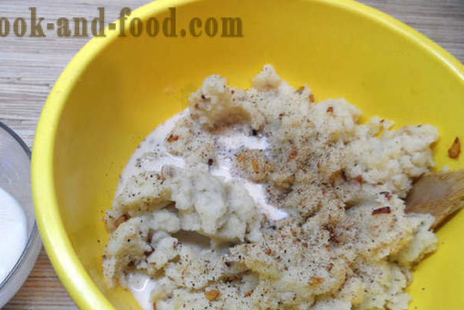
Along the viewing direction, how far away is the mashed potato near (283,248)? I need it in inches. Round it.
11 in

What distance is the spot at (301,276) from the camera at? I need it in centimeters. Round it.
26 cm

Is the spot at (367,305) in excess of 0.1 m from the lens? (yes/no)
Yes

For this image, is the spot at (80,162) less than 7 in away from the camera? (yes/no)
No

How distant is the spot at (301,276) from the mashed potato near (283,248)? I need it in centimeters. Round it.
2 cm

